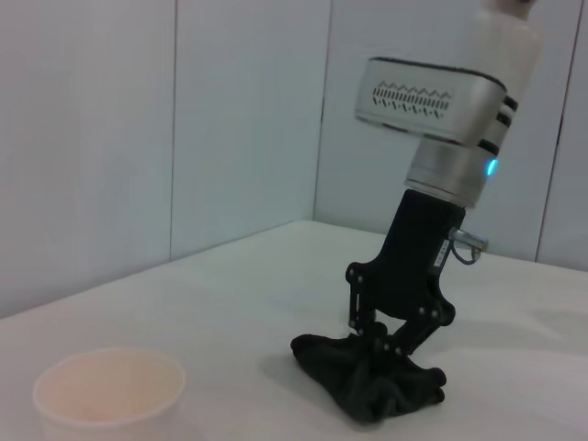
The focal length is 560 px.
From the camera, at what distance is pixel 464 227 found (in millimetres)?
937

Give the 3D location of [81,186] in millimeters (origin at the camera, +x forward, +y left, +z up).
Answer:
(589, 216, 39)

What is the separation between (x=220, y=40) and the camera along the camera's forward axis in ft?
2.403

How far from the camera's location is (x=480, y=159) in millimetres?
404

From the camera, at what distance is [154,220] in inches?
27.32

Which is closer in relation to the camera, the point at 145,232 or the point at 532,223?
the point at 145,232

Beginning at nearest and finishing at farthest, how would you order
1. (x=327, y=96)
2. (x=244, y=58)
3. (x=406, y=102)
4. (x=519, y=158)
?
(x=406, y=102)
(x=244, y=58)
(x=519, y=158)
(x=327, y=96)

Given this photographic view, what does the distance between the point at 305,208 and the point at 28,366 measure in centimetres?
65.2

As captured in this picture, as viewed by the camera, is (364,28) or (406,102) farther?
(364,28)

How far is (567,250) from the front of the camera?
86.8 centimetres

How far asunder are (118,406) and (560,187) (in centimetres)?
76.3

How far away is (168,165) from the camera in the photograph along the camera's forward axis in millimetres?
695

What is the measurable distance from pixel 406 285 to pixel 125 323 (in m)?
0.274

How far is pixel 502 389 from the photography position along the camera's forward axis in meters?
0.475

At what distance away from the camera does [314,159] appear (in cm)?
103.1

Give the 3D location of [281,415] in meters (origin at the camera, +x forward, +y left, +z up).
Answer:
(0.410, 0.005, -0.140)

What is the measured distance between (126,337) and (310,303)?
0.683 ft

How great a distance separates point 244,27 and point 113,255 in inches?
14.18

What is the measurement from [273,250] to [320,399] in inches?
15.94

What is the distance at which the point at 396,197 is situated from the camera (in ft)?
3.222

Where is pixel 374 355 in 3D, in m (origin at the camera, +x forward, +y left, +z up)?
(0.445, -0.068, -0.105)

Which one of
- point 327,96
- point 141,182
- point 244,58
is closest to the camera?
point 141,182

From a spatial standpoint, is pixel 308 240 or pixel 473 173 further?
pixel 308 240
